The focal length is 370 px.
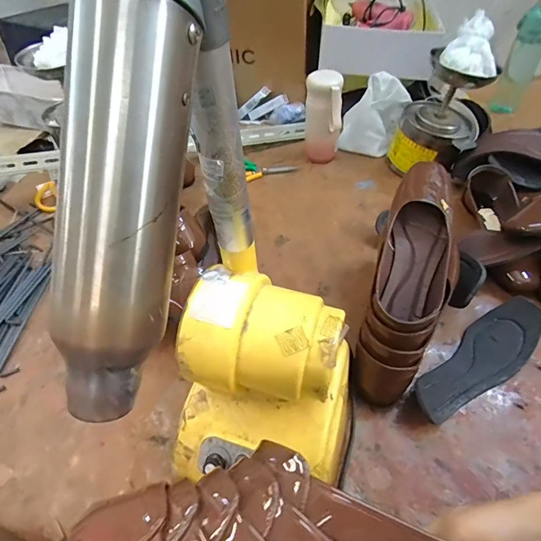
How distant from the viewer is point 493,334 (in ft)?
1.700

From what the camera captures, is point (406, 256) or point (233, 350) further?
point (406, 256)

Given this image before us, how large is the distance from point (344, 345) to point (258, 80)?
74.7 cm

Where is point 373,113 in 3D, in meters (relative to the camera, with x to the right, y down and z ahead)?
(0.218, -0.333, 0.785)

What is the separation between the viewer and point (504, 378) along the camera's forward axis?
19.16 inches

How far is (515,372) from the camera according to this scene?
489mm

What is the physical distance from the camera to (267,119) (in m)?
0.955

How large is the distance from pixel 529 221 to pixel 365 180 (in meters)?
0.325

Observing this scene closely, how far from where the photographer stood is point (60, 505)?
0.428 metres

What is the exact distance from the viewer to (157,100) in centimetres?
16.9

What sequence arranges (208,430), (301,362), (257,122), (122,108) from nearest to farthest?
(122,108), (301,362), (208,430), (257,122)

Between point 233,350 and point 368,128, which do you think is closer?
point 233,350

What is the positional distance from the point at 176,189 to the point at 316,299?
224 mm

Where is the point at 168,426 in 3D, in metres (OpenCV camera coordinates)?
(-0.133, 0.203, 0.482)

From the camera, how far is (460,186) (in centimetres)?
73.9

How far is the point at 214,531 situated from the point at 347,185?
0.676m

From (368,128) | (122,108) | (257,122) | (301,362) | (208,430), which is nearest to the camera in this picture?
(122,108)

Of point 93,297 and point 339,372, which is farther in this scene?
point 339,372

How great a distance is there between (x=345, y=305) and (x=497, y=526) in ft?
1.179

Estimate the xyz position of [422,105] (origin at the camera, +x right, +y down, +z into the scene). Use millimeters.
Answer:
(306, -331, 745)

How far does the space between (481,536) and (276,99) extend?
0.894m

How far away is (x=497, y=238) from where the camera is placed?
1.854ft

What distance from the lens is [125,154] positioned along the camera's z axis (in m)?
0.175
